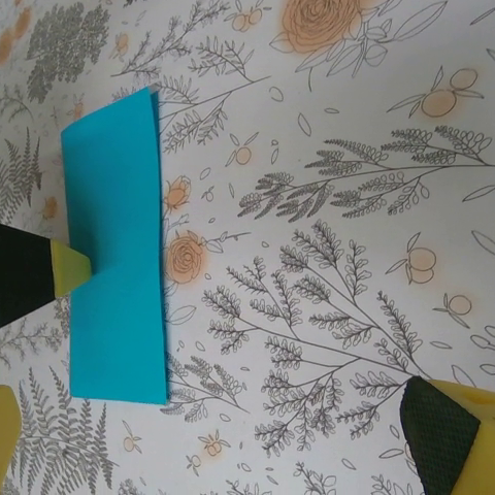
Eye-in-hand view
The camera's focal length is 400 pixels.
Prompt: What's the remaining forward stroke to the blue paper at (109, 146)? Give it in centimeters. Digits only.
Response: 21.2

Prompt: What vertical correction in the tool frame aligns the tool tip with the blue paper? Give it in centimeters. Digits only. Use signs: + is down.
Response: -1.7

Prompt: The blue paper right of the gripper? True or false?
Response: False.

